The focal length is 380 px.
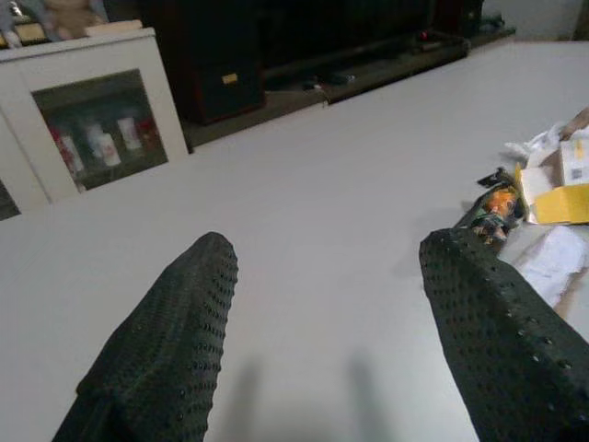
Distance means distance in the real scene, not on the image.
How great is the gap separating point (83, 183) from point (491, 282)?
1.018m

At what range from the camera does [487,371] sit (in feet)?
0.229

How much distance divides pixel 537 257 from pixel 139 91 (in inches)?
36.85

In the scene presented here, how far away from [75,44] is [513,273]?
1.006m

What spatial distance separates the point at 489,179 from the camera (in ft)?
1.007

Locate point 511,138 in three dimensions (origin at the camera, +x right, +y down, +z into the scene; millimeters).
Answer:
(274, -106, 474)

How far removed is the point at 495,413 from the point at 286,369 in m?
0.171

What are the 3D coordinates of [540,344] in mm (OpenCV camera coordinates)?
(39, 20, 59)

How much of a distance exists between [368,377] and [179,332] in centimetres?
17.4

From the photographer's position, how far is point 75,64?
0.835 m

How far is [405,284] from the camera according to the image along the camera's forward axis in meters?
0.274

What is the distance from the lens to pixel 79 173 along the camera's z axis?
0.919 m

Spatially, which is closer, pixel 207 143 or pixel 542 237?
pixel 542 237

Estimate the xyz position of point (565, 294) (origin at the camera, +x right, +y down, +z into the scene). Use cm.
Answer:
(17.8, 4.8, 24.5)

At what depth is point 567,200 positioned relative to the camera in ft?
1.024

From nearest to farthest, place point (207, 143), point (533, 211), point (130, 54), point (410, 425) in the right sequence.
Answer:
point (410, 425), point (533, 211), point (130, 54), point (207, 143)

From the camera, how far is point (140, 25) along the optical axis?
0.908 metres

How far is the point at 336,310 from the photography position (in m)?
0.260

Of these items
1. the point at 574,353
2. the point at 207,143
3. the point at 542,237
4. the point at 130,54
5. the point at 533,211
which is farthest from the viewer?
the point at 207,143

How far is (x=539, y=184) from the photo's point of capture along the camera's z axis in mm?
329

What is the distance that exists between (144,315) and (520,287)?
0.069 metres

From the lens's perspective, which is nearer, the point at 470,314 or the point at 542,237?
the point at 470,314

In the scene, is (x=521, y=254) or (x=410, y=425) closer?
(x=410, y=425)
